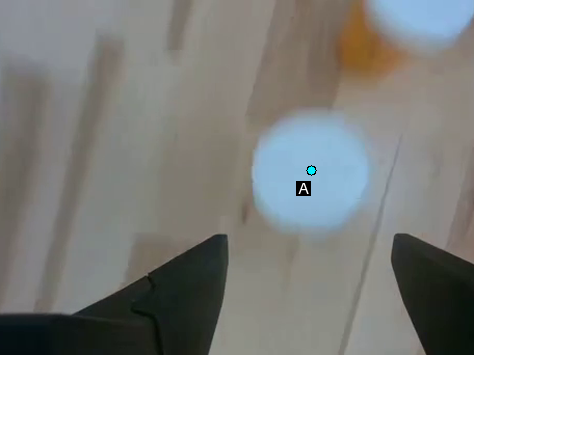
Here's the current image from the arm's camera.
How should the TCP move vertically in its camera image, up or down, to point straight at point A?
Up
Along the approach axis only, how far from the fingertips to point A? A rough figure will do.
2 centimetres
